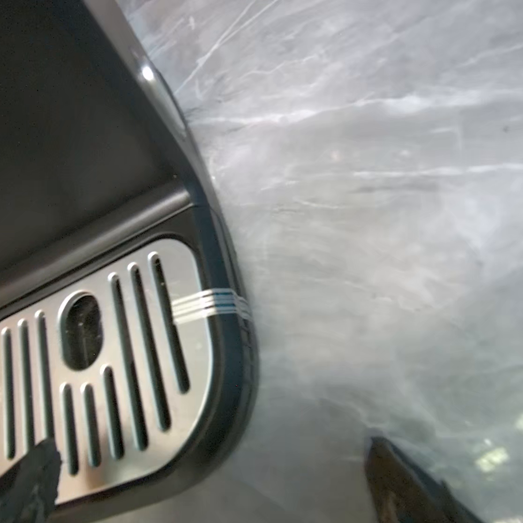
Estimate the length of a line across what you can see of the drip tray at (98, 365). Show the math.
Actual span ~ 7.2 cm
Edges: (68, 286), (161, 467)
Span in pixels = sqrt((161 - 68)**2 + (467 - 286)**2) = 203 px
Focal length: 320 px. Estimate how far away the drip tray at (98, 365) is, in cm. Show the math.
Depth = focal length * actual span / span in pixels = 320 * 7.2 / 203 = 11.3 cm
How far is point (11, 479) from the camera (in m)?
0.077
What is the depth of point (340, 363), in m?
0.108
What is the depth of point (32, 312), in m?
0.129
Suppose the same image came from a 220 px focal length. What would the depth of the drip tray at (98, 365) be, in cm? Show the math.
Depth = focal length * actual span / span in pixels = 220 * 7.2 / 203 = 7.8 cm
